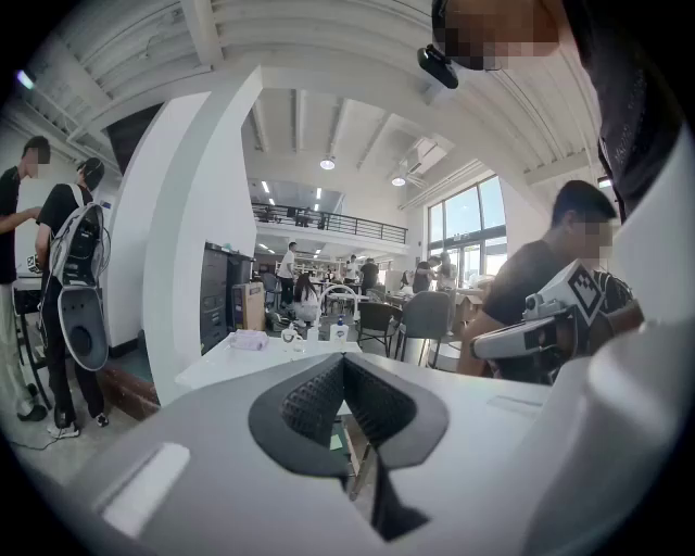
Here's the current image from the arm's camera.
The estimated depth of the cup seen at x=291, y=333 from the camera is 0.73m.
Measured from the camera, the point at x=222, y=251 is 1.17m away.
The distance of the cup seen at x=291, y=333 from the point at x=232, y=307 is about 1.24m.
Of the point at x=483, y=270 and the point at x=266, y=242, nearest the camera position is the point at x=483, y=270.
